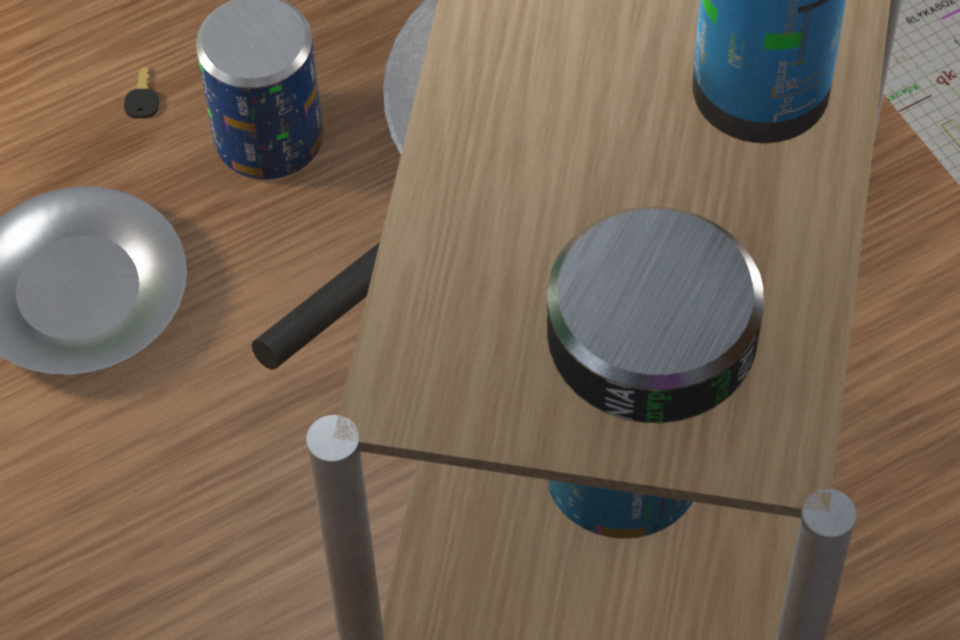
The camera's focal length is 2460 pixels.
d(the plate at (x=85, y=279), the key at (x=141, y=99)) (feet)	0.5
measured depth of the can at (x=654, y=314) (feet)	3.1
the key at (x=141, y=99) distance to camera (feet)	5.5
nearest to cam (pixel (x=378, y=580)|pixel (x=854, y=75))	pixel (x=854, y=75)
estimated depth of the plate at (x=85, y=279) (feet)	5.2
